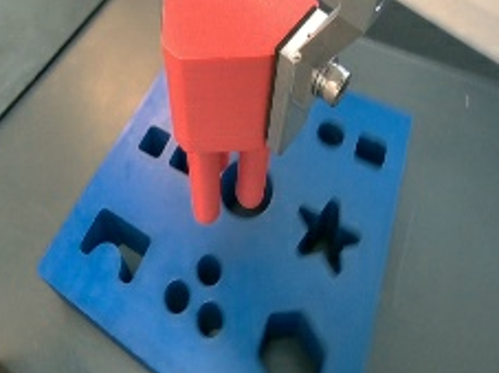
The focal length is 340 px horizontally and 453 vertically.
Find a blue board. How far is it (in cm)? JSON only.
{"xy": [262, 319], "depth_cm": 22.5}
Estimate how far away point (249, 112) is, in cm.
12.3
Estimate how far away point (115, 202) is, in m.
0.277
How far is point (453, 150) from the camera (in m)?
0.328
